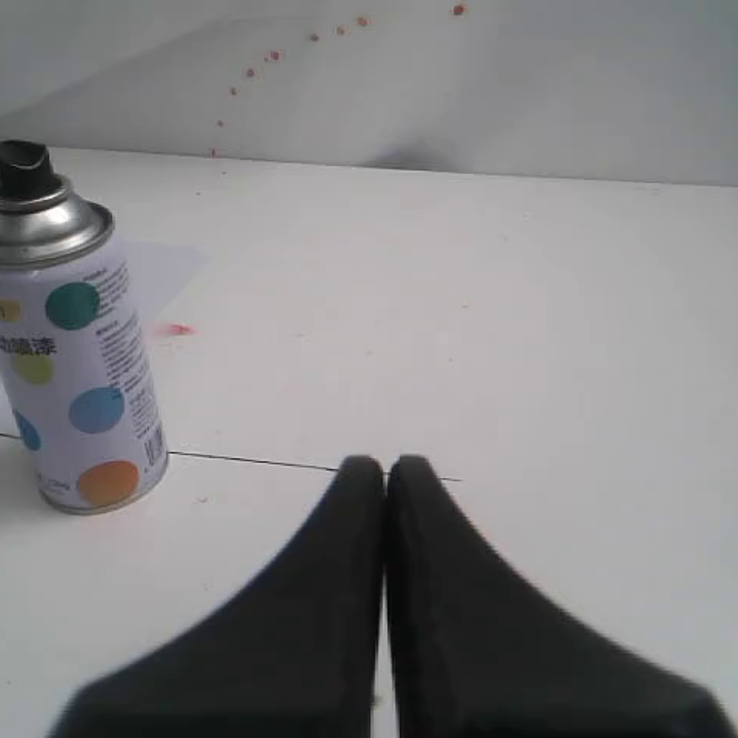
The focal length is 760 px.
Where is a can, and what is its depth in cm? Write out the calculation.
Position in the image: (66, 369)
Edges: (1, 142), (128, 504)
Apparent span = √((128 - 1)² + (504 - 142)²) = 384 px
Physical span ≈ 17.0 cm
Distance from the camera = focal length × physical span / apparent span = 760 × 17.0 / 384 = 33.6 cm
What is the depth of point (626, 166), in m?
0.683
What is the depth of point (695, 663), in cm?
29.6
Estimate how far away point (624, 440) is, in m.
0.401
